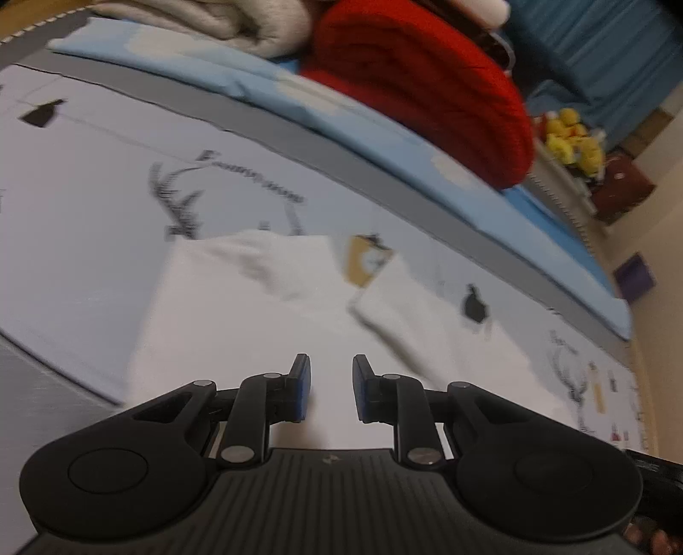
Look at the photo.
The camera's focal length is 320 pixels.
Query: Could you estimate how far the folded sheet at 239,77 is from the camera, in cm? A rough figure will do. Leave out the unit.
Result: 39
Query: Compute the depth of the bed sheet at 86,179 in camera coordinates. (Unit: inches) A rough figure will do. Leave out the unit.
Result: 9
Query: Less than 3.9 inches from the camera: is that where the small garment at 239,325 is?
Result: No
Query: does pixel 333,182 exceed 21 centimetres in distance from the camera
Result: Yes
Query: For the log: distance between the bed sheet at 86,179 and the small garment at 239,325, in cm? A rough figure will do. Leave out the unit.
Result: 21
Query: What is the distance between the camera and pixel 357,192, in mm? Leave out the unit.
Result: 402
